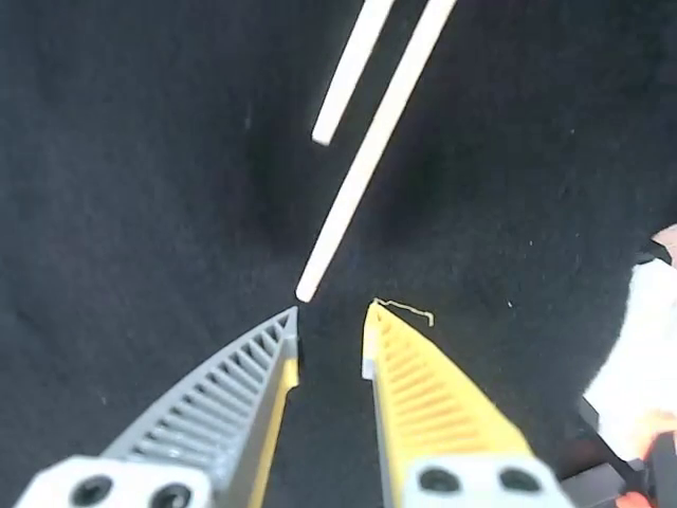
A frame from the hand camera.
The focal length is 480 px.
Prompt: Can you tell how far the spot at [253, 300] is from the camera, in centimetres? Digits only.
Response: 14.9

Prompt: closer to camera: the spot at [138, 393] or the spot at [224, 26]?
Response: spot at [224, 26]

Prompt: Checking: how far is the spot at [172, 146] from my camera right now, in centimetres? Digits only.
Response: 12.6

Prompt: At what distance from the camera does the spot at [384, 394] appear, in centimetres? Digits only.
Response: 9.8

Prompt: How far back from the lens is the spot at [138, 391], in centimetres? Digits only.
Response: 15.8

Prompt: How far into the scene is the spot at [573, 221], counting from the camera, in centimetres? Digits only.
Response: 15.3

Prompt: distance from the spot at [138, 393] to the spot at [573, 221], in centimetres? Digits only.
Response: 15.0

